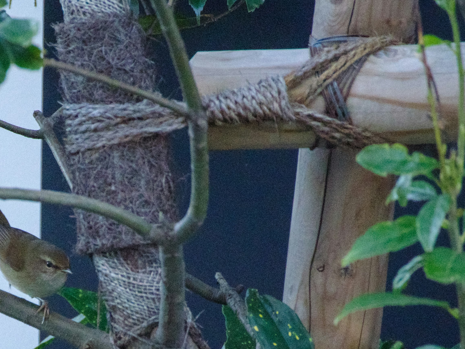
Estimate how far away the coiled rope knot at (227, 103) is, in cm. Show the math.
Edges: (66, 147), (384, 140)
Real size ≈ 24.5 cm
Size in pixels = sqrt((384 - 66)^2 + (147 - 140)^2) = 318 px
Focal length ≈ 13220 px
Depth = focal length * real size / size in pixels = 13220 * 24.5 / 318 = 1018.5 cm
